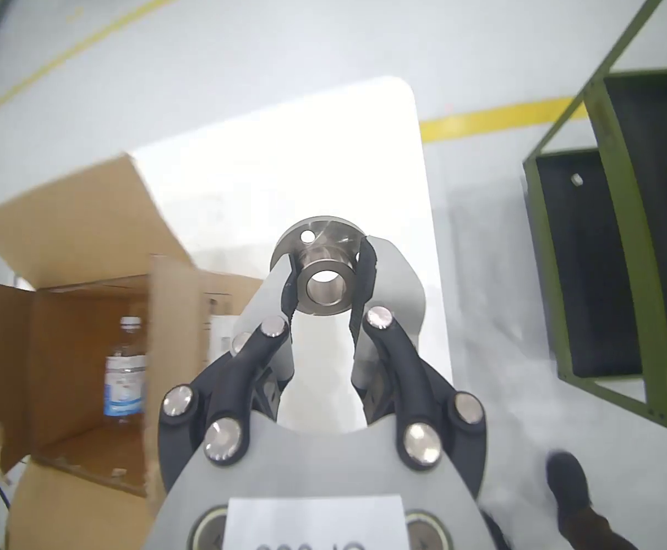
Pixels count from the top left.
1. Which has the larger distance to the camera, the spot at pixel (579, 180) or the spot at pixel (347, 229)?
Between the spot at pixel (347, 229) and the spot at pixel (579, 180), the one that lies farther from the camera is the spot at pixel (579, 180).
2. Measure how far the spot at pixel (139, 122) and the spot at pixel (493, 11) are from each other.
The straight-line distance between the spot at pixel (139, 122) and the spot at pixel (493, 11) is 1.899 meters.
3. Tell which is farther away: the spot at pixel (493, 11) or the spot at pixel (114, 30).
Checking the spot at pixel (493, 11) against the spot at pixel (114, 30), the farther from the camera turns out to be the spot at pixel (114, 30).
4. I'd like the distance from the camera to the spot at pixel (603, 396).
The spot at pixel (603, 396) lies at roughly 0.534 meters from the camera.
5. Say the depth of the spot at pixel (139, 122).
The range from the camera to the spot at pixel (139, 122) is 1.385 meters.
